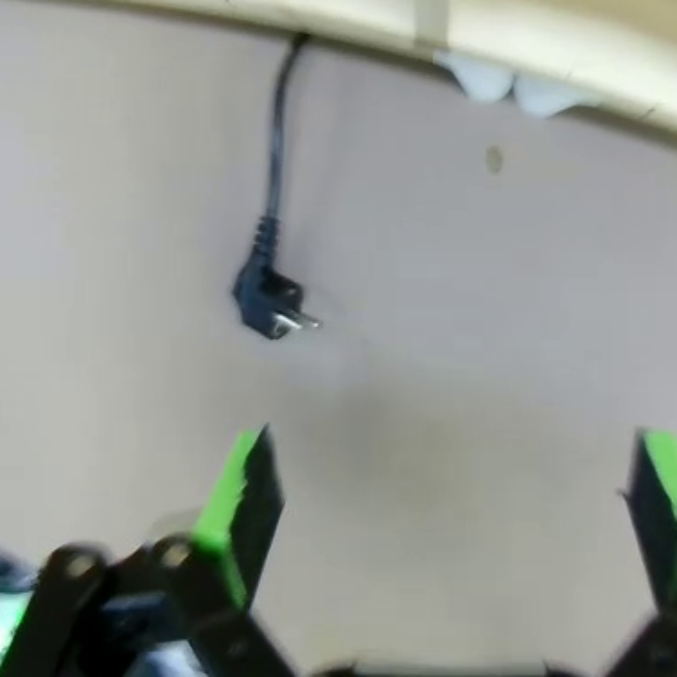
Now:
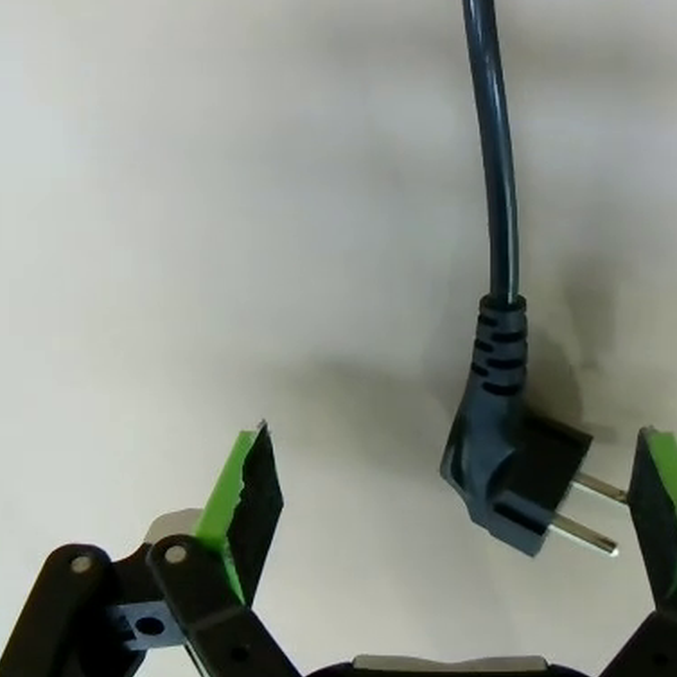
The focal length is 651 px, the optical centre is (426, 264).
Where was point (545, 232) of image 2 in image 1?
[295, 205]
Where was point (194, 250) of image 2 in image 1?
[144, 197]
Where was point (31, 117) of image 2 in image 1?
[76, 124]
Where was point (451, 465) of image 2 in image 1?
[237, 290]
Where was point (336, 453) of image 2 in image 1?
[186, 303]
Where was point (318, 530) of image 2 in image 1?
[166, 350]
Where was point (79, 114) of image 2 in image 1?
[104, 127]
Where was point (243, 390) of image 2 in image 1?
[148, 267]
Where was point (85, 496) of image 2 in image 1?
[35, 333]
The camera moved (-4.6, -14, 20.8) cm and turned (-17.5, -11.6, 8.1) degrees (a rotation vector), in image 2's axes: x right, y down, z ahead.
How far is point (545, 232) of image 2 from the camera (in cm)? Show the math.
Match in image 1: (295, 205)
Lens distortion: small
Without the rotation = (295, 205) rotated by (17.5, 11.6, -8.1) degrees = (402, 7)
Parallax in y = 7 − 232 = -225 px
Pixels from centre = 7 − 264 = -257 px
Depth = (focal length × move down − pixels from centre × move ahead) / parallax = (651 × (-14) − (-257) × 20.8) / (-225) = (-9114 − (-5345.6)) / (-225) = -3768.4 / (-225) = 16.7 cm
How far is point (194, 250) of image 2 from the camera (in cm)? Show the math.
Match in image 1: (144, 197)
Lens distortion: too large to triangulate
Depth by eye ≈ 18.8 cm
